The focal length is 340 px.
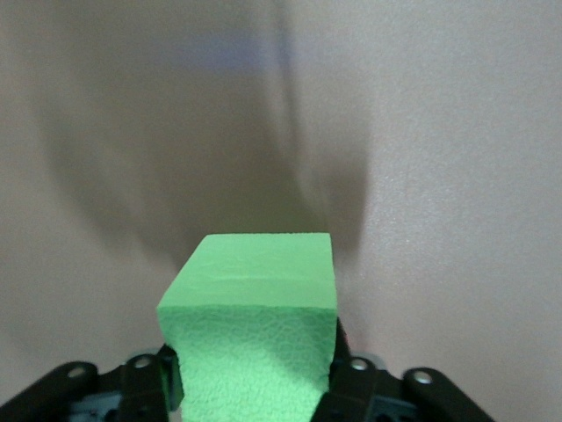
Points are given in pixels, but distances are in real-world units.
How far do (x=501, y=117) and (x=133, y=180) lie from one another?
0.527 ft

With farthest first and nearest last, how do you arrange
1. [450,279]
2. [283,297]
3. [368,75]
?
[450,279]
[368,75]
[283,297]

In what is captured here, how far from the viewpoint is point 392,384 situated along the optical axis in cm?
11.1

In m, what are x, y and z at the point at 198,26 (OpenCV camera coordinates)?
(-0.034, -0.074, 0.132)

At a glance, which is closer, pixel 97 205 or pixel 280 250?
pixel 280 250

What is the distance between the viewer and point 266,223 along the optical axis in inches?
6.33

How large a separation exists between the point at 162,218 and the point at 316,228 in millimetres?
74

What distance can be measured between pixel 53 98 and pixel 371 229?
0.503 ft

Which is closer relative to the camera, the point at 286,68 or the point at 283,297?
the point at 283,297

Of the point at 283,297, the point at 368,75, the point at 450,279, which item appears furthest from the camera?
the point at 450,279

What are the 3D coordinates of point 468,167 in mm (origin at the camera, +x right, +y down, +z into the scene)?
(78, -20, 143)

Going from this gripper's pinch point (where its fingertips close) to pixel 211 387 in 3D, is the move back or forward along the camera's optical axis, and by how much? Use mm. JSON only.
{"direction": "back", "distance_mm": 45}

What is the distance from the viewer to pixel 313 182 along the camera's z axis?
0.15 meters

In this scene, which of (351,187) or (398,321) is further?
(398,321)

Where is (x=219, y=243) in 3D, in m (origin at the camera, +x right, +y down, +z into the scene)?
(-0.029, 0.013, 0.151)

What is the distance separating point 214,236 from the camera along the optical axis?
0.16 m

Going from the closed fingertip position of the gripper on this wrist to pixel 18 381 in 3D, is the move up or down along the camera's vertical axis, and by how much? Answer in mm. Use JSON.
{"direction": "down", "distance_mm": 44}

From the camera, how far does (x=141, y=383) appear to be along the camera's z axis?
10.1 centimetres

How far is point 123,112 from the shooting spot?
14.7cm

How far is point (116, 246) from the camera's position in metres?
0.17

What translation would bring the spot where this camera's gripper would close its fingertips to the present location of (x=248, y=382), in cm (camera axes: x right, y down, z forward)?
(-0.2, -0.4, -4.7)

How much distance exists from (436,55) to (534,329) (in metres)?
0.14

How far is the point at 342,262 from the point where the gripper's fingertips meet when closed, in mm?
55

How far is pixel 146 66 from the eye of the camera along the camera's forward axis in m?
0.14

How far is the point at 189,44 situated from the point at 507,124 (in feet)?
0.43

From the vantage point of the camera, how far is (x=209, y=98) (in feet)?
0.47

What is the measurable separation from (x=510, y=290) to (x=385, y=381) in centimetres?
9.2
